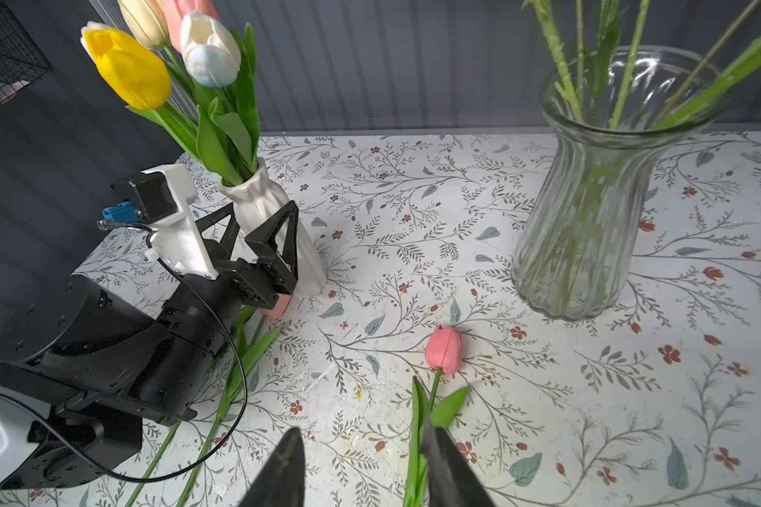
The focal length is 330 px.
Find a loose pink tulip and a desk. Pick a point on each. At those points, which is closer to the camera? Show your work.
Loose pink tulip: pixel (443, 347), depth ≈ 32.2 cm
Desk: pixel (596, 428), depth ≈ 28.2 cm
Compare the depths: 28.2 < 32.2
Closer to the camera: desk
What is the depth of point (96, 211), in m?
0.674
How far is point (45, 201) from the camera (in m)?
0.598
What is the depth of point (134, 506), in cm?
34.3
